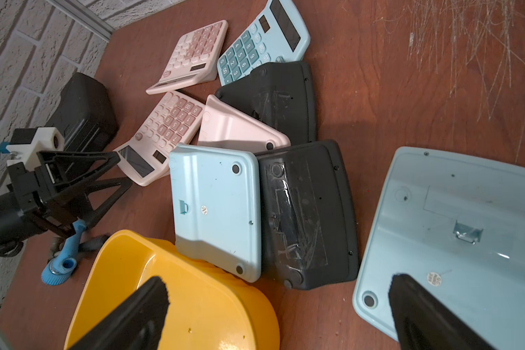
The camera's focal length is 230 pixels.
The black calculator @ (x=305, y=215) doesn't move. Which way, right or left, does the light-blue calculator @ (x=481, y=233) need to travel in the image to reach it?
left
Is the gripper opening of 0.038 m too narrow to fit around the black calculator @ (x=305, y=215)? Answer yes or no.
yes
